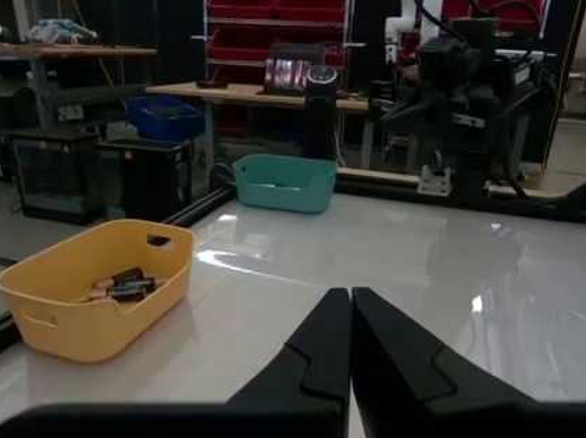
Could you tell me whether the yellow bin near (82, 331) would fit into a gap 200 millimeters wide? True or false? true
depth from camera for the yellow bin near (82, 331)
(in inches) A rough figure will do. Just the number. 13
